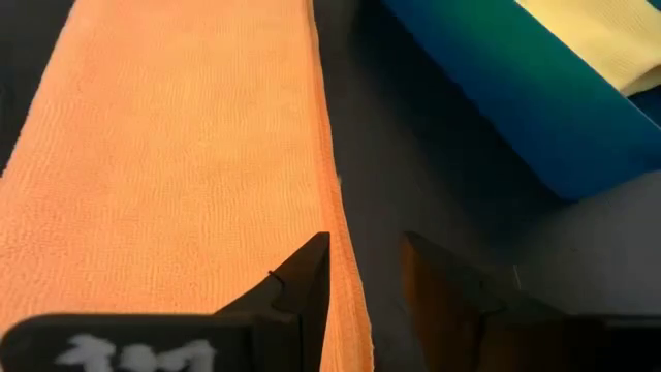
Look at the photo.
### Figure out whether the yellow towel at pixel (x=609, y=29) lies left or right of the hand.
right

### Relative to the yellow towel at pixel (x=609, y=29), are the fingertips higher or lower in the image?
lower

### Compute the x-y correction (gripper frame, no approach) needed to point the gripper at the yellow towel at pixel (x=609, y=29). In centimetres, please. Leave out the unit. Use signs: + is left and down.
[-20.4, -8.0]

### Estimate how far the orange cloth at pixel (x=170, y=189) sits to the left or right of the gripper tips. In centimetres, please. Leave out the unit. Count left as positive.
+9.2

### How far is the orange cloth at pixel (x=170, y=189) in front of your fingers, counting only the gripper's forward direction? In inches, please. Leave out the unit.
2.4

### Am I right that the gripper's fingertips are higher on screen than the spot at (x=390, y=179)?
no

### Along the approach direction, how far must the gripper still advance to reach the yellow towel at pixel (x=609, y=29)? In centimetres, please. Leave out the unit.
18.8

